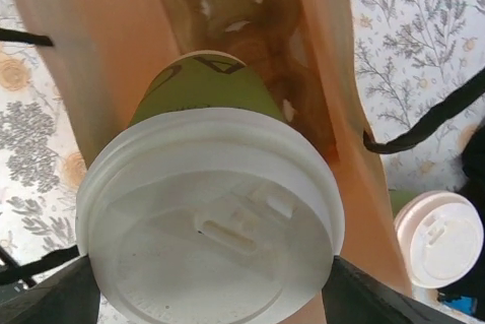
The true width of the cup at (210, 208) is 8.0 cm.
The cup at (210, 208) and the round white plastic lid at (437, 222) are 32.0 cm apart.
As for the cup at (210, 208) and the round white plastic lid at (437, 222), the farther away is the round white plastic lid.
